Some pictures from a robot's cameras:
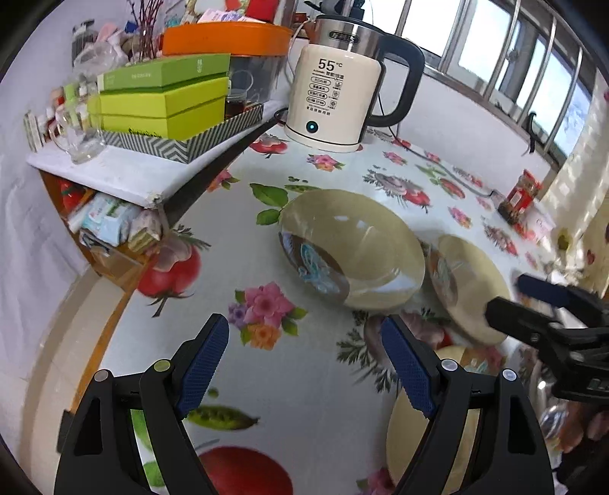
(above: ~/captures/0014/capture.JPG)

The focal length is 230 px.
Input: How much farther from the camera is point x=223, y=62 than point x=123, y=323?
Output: 0.131 meters
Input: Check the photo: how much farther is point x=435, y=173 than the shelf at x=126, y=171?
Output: 0.172 meters
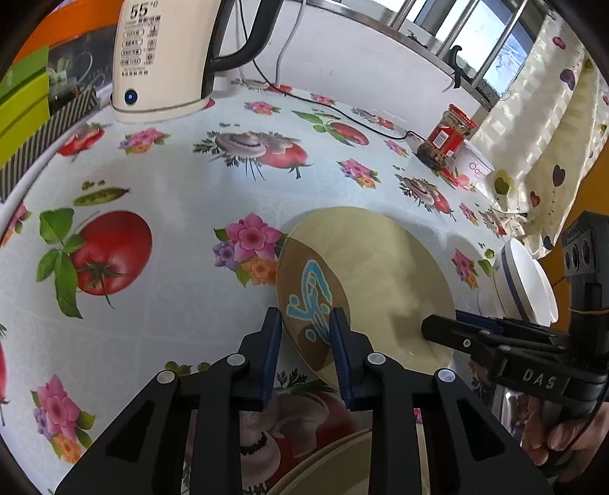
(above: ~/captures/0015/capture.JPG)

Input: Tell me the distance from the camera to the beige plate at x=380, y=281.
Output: 0.170 meters
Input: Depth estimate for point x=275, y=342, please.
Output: 0.092 meters
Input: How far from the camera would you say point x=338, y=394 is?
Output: 0.120 meters
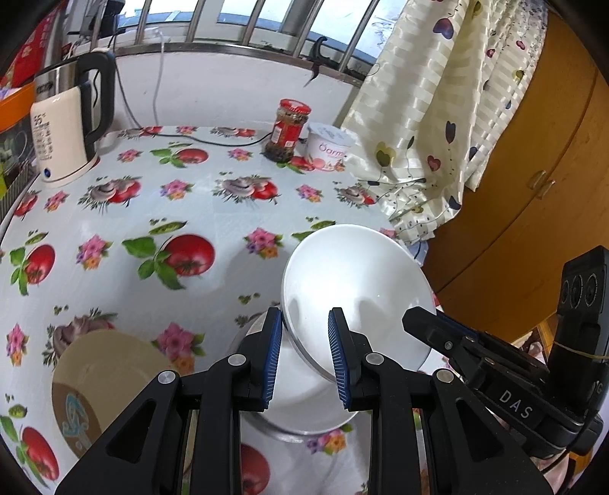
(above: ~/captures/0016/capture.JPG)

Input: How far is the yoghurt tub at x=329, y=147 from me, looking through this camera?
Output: 0.471 meters
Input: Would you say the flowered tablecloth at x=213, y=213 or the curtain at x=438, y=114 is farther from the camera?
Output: the curtain
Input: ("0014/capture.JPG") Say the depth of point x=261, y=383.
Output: 0.141 meters
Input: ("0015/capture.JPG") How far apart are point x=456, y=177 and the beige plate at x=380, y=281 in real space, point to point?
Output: 0.410 meters
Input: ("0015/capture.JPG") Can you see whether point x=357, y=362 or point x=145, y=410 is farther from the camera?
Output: point x=357, y=362
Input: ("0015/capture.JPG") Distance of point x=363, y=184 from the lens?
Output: 0.248 meters
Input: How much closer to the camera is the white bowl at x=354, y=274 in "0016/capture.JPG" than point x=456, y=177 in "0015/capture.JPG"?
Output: 0.232 meters
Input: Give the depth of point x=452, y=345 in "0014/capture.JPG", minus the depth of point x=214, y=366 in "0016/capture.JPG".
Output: 0.093 meters
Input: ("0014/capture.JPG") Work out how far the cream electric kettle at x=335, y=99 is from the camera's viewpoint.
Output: 0.296 meters
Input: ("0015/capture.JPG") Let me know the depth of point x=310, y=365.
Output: 0.110 meters
